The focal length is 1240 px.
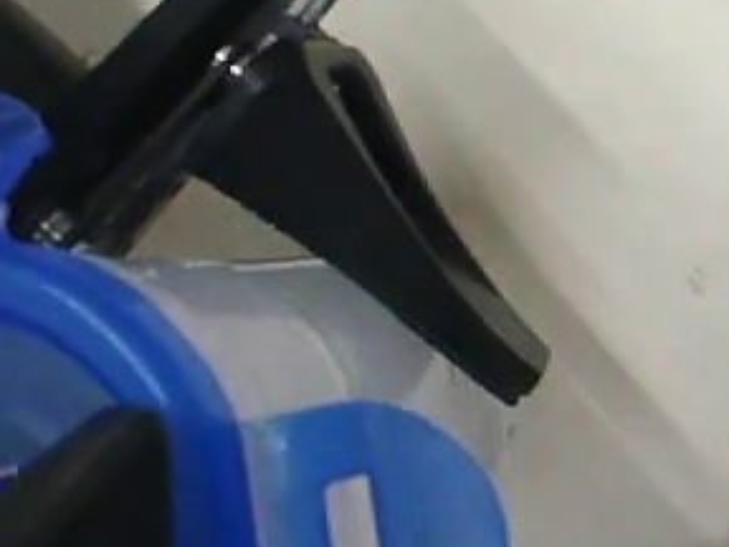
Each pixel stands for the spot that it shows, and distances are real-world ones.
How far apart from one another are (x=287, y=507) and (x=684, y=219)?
0.577ft

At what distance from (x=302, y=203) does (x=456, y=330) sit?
0.034m

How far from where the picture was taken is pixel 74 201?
8.19 inches

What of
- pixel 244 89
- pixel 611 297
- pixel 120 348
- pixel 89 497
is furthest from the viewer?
pixel 611 297

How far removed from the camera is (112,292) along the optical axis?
0.136 m

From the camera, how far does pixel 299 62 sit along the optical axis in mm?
204

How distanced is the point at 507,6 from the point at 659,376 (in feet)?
0.314

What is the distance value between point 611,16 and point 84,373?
19.1cm

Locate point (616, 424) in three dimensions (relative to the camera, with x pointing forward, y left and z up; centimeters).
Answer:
(28.9, -5.8, -3.5)

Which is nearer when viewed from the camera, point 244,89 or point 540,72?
point 244,89

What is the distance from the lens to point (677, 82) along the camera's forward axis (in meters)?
0.284

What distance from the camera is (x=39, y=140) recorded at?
0.161m

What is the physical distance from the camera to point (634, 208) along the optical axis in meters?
0.288

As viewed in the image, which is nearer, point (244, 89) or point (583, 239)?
point (244, 89)

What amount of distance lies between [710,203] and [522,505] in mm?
83

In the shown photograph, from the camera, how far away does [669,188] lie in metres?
0.285

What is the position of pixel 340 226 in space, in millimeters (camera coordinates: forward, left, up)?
(207, 4, 8)

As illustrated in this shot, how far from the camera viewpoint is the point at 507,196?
0.299m

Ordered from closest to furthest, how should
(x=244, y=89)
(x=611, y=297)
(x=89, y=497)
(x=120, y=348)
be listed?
(x=89, y=497) → (x=120, y=348) → (x=244, y=89) → (x=611, y=297)

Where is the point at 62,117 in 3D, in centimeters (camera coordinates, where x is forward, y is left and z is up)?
(20.5, 4.9, 2.5)

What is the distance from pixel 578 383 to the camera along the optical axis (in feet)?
0.959

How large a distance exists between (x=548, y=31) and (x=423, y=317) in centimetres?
11.4

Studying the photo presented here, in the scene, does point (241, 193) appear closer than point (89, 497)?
No
